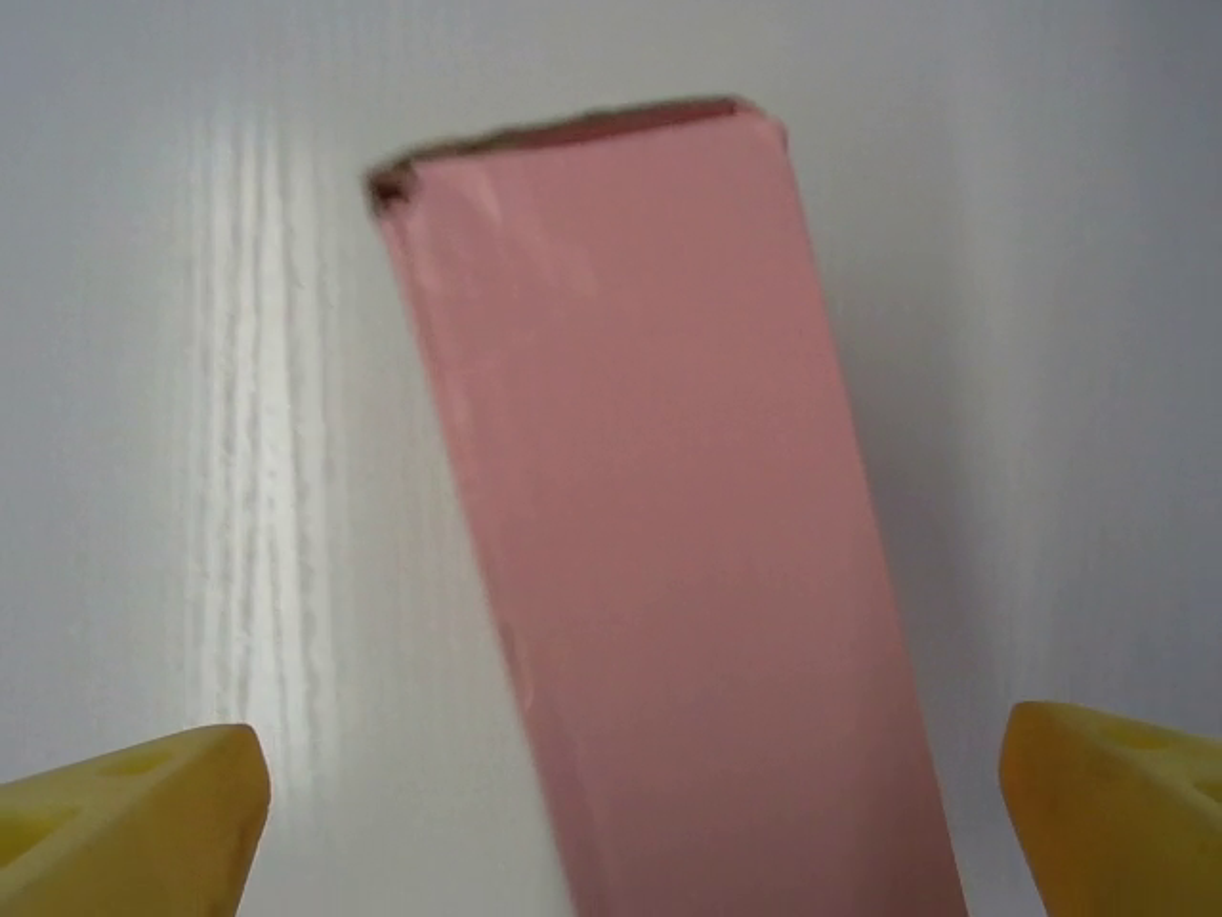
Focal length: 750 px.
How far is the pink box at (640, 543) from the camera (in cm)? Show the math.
True size ≈ 4.1 cm
Opposite edges: (485, 581), (865, 490)
Size in the image = sqrt((865 - 485)^2 + (581 - 490)^2) = 391 px
Distance from the camera = focal length * true size / size in the image = 750 * 4.1 / 391 = 7.9 cm
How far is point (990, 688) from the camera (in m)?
0.18
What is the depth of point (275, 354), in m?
0.17
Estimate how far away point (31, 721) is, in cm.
17.4
